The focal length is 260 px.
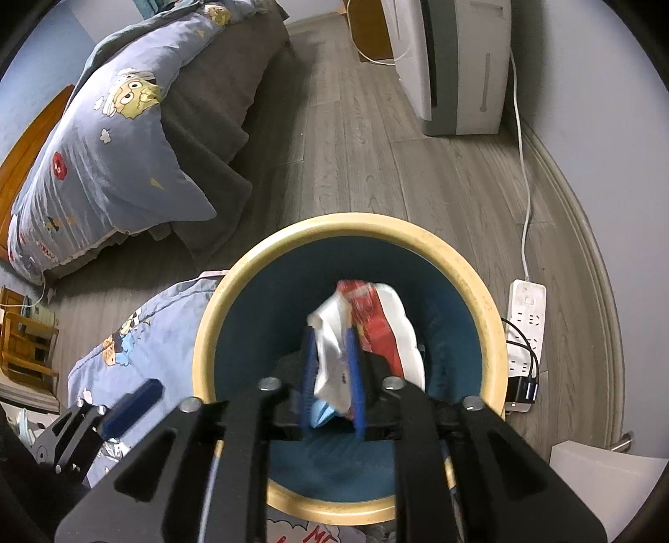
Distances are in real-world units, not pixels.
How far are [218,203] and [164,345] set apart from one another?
37.4 centimetres

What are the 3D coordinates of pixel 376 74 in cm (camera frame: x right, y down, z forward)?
(18.0, -79.5, 78.6)

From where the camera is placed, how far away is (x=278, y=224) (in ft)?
1.92

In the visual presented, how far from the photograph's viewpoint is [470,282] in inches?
6.63

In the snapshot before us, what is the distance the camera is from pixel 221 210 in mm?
545

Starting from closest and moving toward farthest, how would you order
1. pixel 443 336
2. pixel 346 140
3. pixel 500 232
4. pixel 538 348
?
pixel 443 336
pixel 538 348
pixel 500 232
pixel 346 140

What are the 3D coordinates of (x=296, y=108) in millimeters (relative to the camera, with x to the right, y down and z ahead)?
(-126, -606, 794)

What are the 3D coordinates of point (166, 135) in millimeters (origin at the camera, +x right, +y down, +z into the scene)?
(-314, -265, 362)

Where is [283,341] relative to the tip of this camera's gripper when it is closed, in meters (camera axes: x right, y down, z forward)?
(-0.061, 0.048, 0.183)

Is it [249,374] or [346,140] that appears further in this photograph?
[346,140]

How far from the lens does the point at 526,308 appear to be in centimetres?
34.8

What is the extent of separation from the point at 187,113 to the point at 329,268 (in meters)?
0.49

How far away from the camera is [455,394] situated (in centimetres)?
19.3

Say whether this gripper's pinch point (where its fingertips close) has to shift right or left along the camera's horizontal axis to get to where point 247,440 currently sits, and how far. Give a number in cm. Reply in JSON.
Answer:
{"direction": "left", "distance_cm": 2.3}

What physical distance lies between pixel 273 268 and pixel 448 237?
36.7cm

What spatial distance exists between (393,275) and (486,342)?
11.6cm

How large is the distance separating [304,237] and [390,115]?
2.128 ft

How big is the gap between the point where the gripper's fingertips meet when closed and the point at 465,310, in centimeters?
11.5

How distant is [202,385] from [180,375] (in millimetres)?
66

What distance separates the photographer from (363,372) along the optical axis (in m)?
0.09

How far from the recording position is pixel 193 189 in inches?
15.02

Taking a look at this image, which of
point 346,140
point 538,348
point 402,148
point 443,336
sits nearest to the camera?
point 443,336

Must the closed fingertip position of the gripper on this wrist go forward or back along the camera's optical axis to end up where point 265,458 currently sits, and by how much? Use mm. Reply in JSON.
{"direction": "back", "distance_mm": 77}

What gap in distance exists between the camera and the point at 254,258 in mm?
229

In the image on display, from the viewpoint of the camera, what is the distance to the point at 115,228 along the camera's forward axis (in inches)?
16.40

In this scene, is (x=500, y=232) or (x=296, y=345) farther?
(x=500, y=232)
